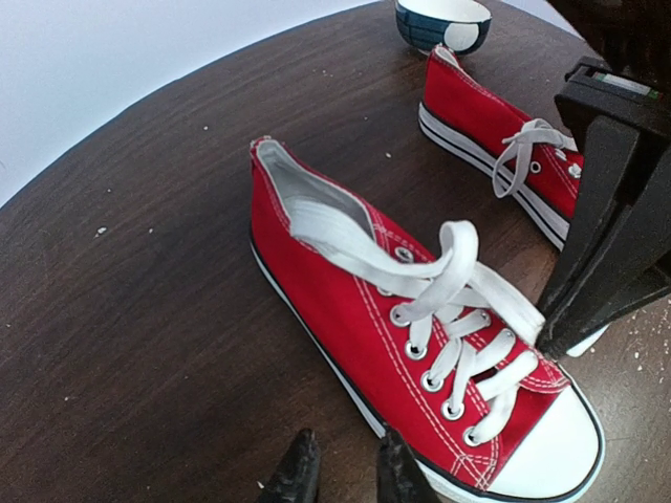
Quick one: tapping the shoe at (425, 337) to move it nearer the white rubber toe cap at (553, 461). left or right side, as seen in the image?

left

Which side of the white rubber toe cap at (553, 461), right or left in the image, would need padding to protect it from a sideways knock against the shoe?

left

